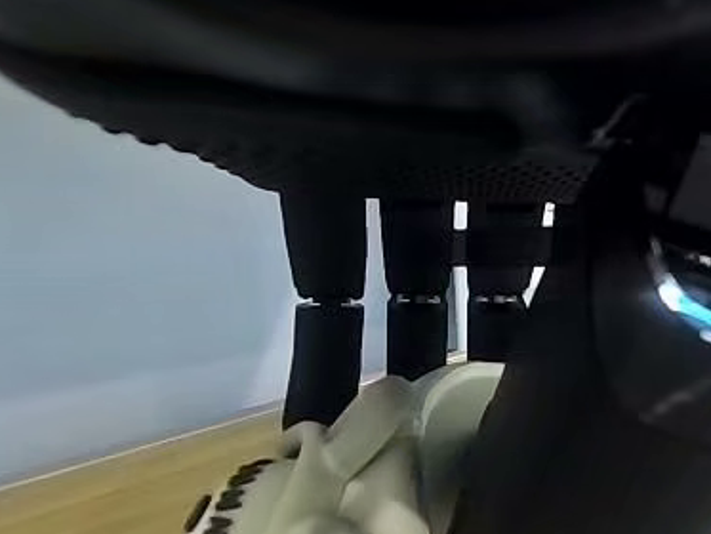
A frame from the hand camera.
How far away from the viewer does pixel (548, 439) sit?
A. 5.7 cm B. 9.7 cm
A.
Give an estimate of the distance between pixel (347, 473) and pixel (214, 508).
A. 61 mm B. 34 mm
B.
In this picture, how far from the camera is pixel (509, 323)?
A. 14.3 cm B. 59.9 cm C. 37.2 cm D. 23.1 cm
A.
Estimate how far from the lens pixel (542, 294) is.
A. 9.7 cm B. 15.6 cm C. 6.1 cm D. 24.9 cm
C.
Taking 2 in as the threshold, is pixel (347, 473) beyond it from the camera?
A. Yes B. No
A.
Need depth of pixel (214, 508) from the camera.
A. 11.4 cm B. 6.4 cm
A.
